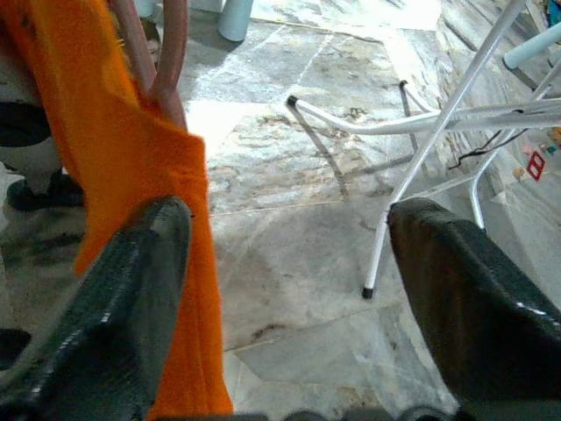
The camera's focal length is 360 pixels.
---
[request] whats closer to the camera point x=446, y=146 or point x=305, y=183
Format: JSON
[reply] {"answer": "point x=305, y=183"}
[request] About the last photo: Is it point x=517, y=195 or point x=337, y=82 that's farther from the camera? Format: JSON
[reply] {"answer": "point x=517, y=195"}
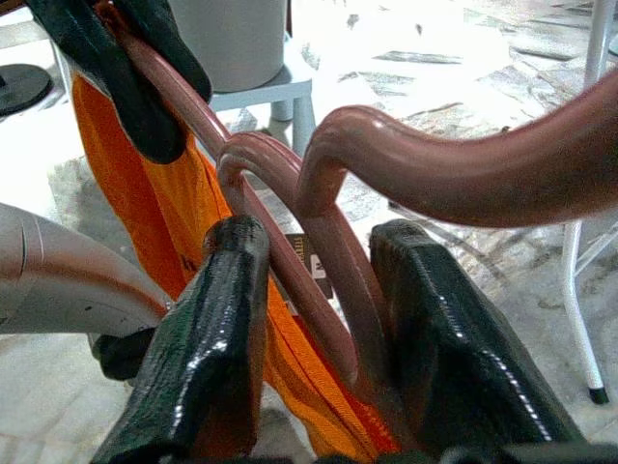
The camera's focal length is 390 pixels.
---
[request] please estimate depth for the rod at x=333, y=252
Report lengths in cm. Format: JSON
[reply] {"answer_cm": 7.8}
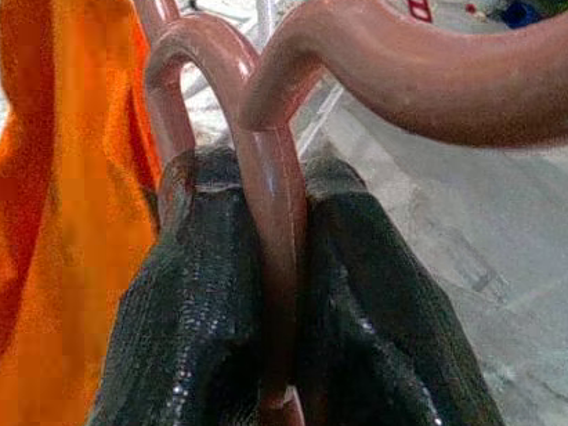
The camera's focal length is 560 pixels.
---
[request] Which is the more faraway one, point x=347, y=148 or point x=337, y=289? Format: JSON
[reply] {"answer": "point x=347, y=148"}
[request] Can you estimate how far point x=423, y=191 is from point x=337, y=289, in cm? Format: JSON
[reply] {"answer_cm": 112.4}
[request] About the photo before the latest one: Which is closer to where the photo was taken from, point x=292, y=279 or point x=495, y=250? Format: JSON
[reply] {"answer": "point x=292, y=279"}
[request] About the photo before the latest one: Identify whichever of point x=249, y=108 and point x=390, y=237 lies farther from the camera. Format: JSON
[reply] {"answer": "point x=249, y=108"}
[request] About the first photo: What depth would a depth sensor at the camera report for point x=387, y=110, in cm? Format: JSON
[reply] {"answer_cm": 114.8}
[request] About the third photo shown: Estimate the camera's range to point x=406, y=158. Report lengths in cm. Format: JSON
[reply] {"answer_cm": 118.7}
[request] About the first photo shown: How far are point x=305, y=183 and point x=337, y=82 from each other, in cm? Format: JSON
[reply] {"answer_cm": 37.8}
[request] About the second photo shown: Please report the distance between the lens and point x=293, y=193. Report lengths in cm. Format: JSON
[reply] {"answer_cm": 7.8}
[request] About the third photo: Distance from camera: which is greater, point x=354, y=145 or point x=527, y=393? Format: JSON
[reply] {"answer": "point x=354, y=145"}
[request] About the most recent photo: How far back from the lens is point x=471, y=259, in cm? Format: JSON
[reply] {"answer_cm": 109.8}
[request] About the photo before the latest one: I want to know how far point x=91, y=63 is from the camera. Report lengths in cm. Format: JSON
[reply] {"answer_cm": 13.8}
